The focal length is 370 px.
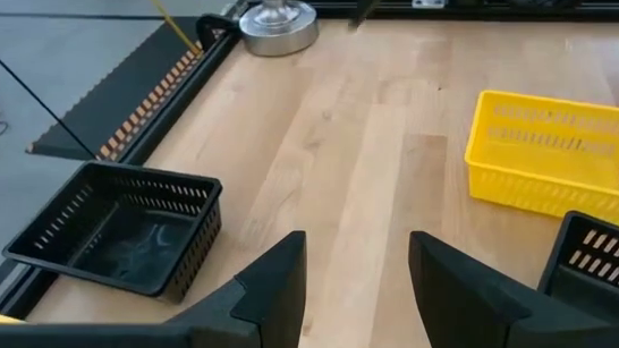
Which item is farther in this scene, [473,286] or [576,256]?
[576,256]

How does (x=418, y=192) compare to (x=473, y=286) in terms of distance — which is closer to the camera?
(x=473, y=286)

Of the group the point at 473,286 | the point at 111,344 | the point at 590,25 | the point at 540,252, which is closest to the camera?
the point at 111,344

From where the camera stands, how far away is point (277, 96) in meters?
0.506

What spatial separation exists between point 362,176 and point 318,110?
0.127 m

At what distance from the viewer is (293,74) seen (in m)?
0.538

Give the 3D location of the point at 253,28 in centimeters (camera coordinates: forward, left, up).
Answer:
(57.7, 8.6, 22.3)

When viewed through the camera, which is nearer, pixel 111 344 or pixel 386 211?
pixel 111 344

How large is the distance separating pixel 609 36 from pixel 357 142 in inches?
15.91

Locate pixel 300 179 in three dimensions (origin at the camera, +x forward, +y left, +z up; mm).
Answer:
(396, 9, -6)

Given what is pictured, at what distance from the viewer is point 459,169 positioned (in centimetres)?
37.5

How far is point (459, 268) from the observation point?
76 millimetres

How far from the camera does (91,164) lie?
362 mm

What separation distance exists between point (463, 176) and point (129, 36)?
283.7 centimetres

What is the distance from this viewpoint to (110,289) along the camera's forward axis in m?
0.335

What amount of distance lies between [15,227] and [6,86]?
130.9 centimetres

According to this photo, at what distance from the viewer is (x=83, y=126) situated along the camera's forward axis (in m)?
1.986

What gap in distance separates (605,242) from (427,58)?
0.344 meters

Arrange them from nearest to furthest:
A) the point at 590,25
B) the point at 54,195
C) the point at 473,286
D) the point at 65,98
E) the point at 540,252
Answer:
1. the point at 473,286
2. the point at 540,252
3. the point at 54,195
4. the point at 590,25
5. the point at 65,98

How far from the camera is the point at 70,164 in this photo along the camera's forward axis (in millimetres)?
1784

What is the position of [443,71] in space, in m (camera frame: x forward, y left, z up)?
(0.495, -0.182, 0.138)

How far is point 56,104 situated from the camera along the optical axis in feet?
7.128

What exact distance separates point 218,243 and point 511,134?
0.320m
